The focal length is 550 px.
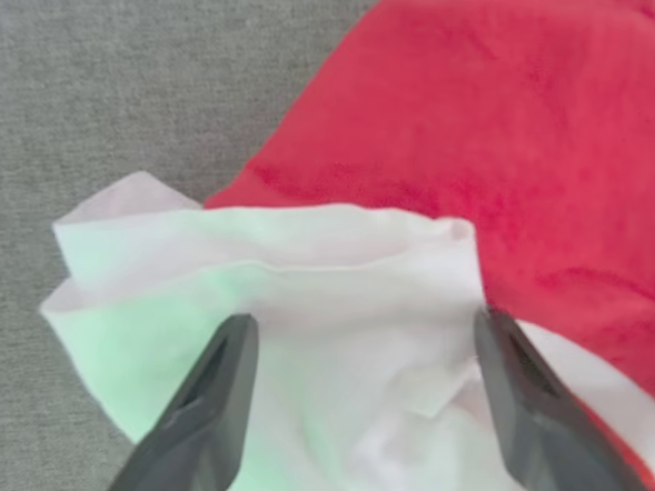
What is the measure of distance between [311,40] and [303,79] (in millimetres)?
10

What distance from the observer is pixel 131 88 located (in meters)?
0.14

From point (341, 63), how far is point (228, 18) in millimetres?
36

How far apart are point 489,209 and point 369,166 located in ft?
0.09

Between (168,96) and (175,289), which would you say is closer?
(175,289)

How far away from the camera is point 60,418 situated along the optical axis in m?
0.16

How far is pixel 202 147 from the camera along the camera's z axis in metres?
0.15

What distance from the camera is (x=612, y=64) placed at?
0.11m

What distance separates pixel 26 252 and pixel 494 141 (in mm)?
124

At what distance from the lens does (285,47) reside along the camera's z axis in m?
0.14

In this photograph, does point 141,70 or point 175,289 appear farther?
point 141,70

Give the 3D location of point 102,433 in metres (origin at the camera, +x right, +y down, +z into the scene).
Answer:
(-0.064, 0.054, 0.162)

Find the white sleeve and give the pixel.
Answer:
[353,449]

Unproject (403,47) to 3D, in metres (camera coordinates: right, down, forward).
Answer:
(0.018, -0.046, 0.124)

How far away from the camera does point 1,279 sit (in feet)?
0.50

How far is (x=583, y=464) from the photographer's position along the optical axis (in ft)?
0.21

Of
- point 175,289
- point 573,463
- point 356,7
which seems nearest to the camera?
point 573,463

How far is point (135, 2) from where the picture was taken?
0.14 metres
